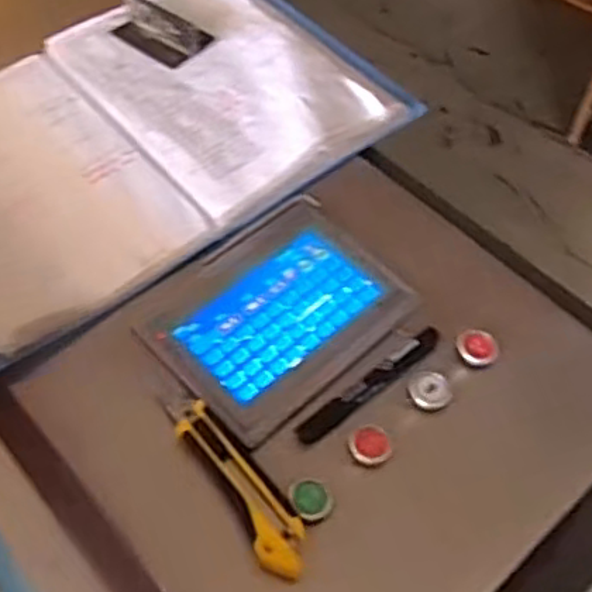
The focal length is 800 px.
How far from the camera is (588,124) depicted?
171.4 centimetres

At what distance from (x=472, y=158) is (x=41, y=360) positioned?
1.306 metres

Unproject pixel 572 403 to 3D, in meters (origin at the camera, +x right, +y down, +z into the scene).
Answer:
(0.211, 0.082, 0.636)

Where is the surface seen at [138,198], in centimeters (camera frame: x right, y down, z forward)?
(-13.8, -8.6, 68.7)

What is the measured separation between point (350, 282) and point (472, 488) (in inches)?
7.26

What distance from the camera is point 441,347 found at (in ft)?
2.088

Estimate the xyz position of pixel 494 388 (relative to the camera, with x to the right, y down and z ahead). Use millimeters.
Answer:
(150, 70, 628)

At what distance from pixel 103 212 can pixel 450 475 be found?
35.2cm

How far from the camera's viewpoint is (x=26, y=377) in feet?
1.961

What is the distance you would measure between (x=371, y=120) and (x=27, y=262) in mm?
330

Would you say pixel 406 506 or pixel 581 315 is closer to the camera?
pixel 406 506

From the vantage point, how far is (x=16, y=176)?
687mm

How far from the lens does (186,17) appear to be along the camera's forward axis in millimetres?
824

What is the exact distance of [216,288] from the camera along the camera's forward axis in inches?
25.94

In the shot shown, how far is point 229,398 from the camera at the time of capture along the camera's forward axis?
0.603 meters

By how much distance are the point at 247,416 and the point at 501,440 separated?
19.1 cm

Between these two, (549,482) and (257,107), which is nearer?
(549,482)

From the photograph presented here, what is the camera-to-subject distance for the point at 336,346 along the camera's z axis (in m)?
0.639

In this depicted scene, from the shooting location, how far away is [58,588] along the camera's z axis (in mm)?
436

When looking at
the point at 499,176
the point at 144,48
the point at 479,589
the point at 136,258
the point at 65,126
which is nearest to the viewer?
the point at 479,589

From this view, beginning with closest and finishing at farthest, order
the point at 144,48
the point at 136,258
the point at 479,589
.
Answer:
the point at 479,589
the point at 136,258
the point at 144,48

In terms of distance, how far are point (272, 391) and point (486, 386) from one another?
164 mm

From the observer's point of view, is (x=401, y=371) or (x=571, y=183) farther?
(x=571, y=183)
